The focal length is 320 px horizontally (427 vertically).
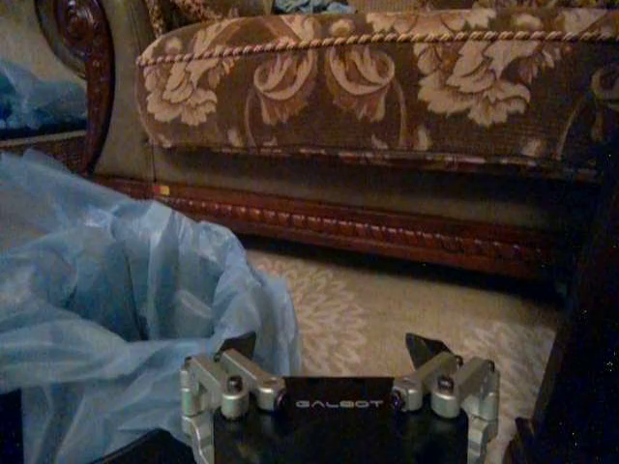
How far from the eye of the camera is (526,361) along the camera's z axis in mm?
618

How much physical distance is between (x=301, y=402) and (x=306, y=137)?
56.2 cm

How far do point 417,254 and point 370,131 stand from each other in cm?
26.1

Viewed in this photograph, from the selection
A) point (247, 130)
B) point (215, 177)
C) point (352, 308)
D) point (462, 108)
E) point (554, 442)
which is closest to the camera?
point (554, 442)

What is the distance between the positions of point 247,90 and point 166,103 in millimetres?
200

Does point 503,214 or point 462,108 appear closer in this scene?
point 462,108

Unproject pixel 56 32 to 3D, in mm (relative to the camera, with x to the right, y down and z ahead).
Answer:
(-668, -403, 814)

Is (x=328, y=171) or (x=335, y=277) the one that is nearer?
(x=328, y=171)

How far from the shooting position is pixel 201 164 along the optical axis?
0.836 metres

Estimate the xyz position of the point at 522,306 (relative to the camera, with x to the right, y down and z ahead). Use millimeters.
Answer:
(506, 125, 749)

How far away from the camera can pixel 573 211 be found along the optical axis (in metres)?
0.644

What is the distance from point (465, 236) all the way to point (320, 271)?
0.370 meters

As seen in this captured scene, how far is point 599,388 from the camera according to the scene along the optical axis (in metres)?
0.333

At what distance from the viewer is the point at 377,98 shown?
0.599 m

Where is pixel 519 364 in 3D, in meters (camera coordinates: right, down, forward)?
(0.406, 0.186, 0.609)

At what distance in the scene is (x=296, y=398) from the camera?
0.130m

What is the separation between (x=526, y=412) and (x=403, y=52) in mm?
519

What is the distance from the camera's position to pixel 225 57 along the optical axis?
0.665 meters

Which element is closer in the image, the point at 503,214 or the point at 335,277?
the point at 503,214

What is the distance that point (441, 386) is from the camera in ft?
0.422

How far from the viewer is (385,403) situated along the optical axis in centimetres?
12.7

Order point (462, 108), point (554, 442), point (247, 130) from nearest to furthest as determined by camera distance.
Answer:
1. point (554, 442)
2. point (462, 108)
3. point (247, 130)

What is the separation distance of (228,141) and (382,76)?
1.130 ft
